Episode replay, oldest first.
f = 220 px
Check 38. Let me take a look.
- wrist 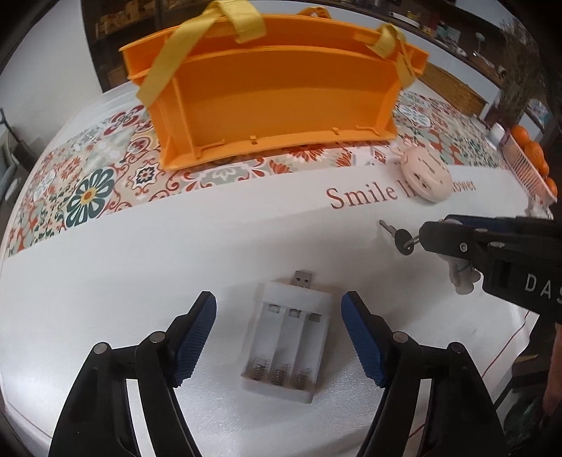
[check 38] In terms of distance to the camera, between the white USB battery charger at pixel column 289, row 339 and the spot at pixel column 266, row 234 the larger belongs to the spot at pixel column 266, row 234.
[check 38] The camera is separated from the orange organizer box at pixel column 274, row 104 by 6.9 inches.
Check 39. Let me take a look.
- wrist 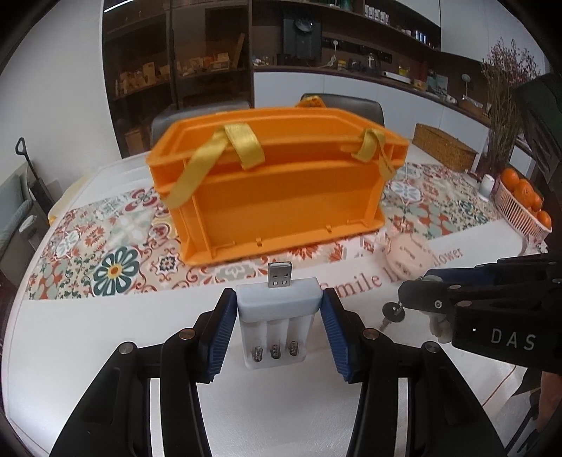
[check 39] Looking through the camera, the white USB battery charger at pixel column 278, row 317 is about 4.4 inches away.
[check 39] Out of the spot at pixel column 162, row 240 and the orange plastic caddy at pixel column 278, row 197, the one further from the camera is the spot at pixel column 162, row 240.
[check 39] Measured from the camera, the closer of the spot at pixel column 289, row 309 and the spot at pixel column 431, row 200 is the spot at pixel column 289, row 309.
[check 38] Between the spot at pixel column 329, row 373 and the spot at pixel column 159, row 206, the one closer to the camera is the spot at pixel column 329, row 373.
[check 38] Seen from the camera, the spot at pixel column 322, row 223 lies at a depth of 7.1 inches.
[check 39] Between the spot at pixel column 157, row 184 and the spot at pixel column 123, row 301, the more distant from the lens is the spot at pixel column 123, row 301.
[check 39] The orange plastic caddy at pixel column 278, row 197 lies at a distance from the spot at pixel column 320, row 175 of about 2.1 inches.
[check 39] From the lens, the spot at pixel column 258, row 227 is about 10.0 inches away.
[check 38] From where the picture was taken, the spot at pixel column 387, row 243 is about 6.8 inches away.
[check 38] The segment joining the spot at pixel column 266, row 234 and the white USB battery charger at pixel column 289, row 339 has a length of 3.2 inches.
